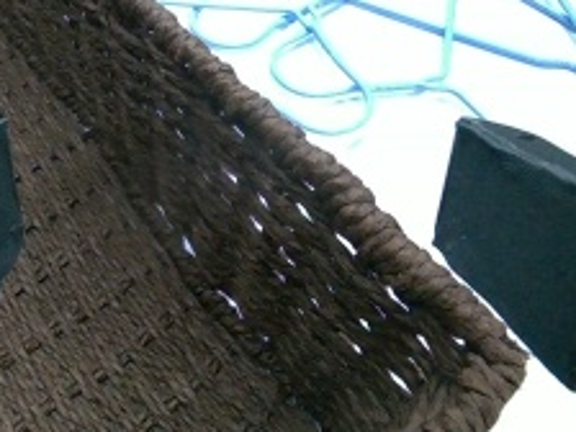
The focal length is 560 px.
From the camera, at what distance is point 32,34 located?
0.832 feet

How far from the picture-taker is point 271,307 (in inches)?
7.55

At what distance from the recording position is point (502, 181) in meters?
0.09

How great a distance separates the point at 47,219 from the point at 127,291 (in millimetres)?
52

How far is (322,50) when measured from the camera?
33.8 centimetres

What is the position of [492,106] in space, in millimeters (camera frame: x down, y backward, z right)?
(-62, -333, 113)

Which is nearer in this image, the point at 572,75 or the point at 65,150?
the point at 65,150

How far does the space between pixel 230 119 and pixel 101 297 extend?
11.5 cm

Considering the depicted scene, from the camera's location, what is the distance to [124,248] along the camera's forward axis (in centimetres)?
23.8

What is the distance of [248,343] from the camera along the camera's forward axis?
221 mm

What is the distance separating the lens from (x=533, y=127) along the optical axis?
329 millimetres

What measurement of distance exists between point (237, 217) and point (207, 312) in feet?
0.23

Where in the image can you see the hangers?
(453, 27)

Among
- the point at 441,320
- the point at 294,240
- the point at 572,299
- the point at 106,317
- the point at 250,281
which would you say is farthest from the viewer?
the point at 106,317

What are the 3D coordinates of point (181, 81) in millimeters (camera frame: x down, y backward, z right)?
(-39, -158, -31)

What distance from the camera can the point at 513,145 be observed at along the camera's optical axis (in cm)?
9.5

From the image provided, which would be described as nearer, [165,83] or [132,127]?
[165,83]

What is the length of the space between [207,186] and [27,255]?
10.0 centimetres
